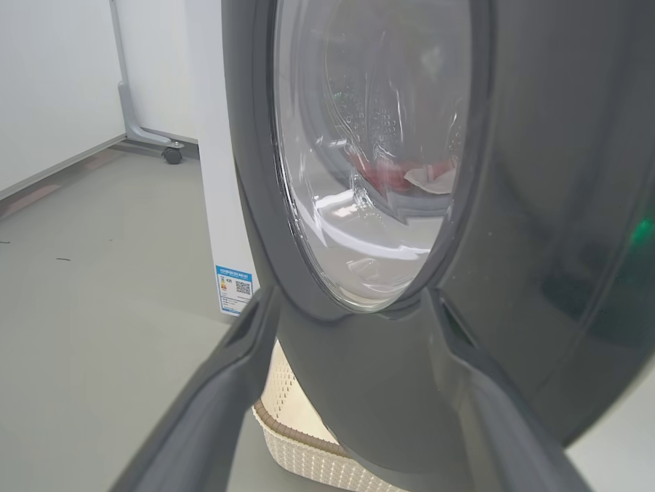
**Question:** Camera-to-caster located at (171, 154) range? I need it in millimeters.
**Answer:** about 1256 mm

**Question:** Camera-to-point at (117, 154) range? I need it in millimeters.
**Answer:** about 1287 mm

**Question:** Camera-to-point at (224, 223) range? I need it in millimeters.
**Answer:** about 557 mm

